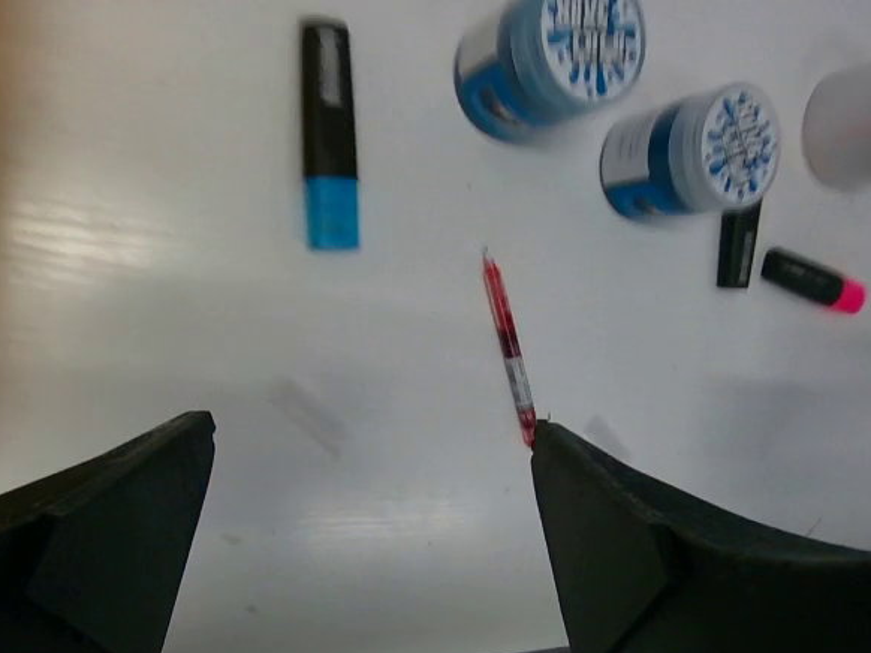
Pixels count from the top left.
Which direction and how far sideways to align the fingertips with the blue highlighter near (329, 163) (inches)? Answer in a sentence. The left-right offset of the blue highlighter near (329, 163) with respect to the end effector is 1.0 inches to the left.
Sideways, where's the red pen near (500, 306) compared to the fingertips (inches)? Answer in a sentence. The arm's lateral step to align the jaws with the red pen near (500, 306) is 2.6 inches to the right.
Guess how far the pink highlighter near (789, 270) is from the lens. (Unit: inches) Answer in a sentence. The image puts the pink highlighter near (789, 270) at a depth of 16.5 inches.
